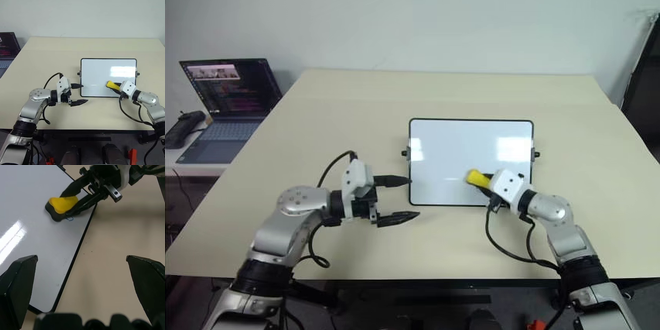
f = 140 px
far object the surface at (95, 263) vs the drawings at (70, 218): drawings at (70, 218)
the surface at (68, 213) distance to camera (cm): 22.8
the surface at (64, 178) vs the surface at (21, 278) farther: surface at (64, 178)
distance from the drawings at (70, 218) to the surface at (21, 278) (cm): 18.5
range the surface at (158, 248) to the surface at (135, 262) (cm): 16.8
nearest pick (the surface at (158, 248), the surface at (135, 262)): surface at (135, 262)
